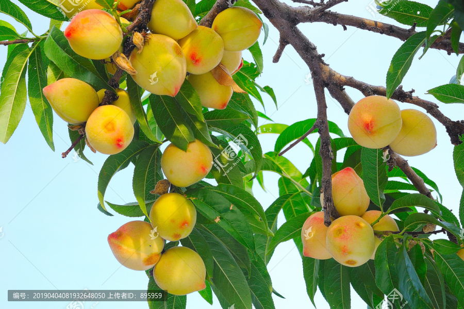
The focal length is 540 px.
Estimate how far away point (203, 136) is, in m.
0.566
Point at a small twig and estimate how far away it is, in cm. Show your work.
Pixel: (300, 139)
Endpoints: (279, 156), (318, 124)
Span in pixels = √((318 − 279)² + (156 − 124)²) = 50 px
Real span ≈ 6.1 cm
Depth = focal length × real span / span in pixels = 540 × 6.1 / 50 = 65.9 cm
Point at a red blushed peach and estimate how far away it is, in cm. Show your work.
Pixel: (94, 34)
Endpoints: (66, 28), (121, 40)
Span in pixels = √((121 − 66)² + (40 − 28)²) = 56 px
Real span ≈ 5.1 cm
Depth = focal length × real span / span in pixels = 540 × 5.1 / 56 = 49.2 cm
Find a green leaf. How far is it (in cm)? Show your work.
Pixel: (39, 96)
Endpoints: (34, 50), (52, 150)
Span in pixels = √((52 − 34)² + (150 − 50)²) = 102 px
Real span ≈ 11.6 cm
Depth = focal length × real span / span in pixels = 540 × 11.6 / 102 = 61.4 cm
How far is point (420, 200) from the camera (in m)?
0.585
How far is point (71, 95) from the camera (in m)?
0.506
